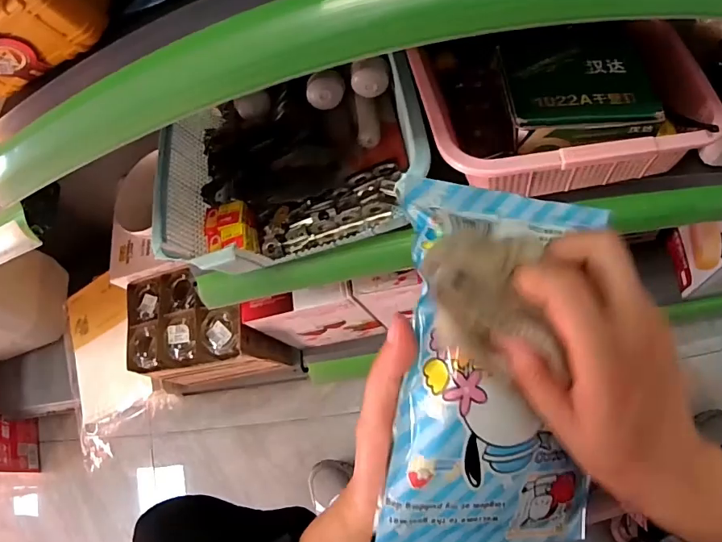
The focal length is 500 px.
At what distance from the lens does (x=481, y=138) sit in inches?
17.85

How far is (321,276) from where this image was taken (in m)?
0.48

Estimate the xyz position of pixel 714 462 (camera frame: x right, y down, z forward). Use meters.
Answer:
(0.190, 0.097, 0.201)

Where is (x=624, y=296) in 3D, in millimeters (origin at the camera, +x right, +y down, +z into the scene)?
(126, 9, 214)

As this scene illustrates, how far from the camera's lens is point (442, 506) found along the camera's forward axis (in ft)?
0.82

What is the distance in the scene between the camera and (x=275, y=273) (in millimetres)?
482

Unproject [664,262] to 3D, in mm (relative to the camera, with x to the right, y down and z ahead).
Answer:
(492, -27, 703)

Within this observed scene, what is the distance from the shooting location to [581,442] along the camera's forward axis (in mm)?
223

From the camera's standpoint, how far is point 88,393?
846 mm

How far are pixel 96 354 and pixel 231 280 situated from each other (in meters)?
0.55

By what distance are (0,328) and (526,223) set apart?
1.08 metres

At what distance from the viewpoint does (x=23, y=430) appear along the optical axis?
1.20 m

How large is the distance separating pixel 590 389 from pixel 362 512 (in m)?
0.15

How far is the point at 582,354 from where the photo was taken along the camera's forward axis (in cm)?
21.0

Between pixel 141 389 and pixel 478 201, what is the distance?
730 millimetres

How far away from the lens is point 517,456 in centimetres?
25.7
